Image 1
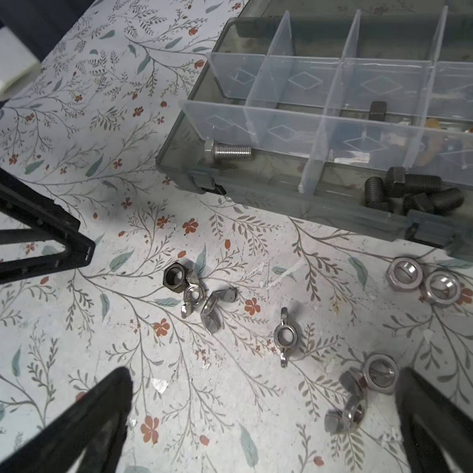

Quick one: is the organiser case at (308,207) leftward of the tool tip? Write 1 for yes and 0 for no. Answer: 0
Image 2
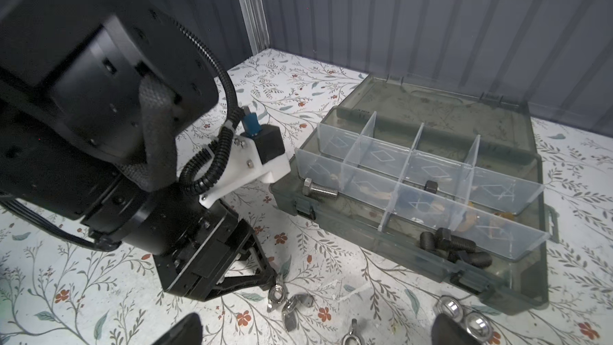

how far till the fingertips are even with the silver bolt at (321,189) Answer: 23.6 cm.
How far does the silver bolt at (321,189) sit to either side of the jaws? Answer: Right 0.9 cm.
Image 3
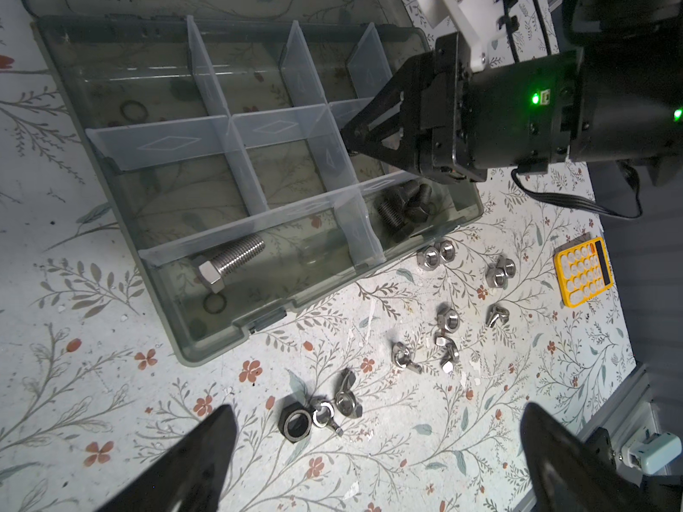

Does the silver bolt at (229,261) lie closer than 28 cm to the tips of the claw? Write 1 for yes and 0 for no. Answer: 1
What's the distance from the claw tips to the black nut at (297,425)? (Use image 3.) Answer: 16.8 cm.
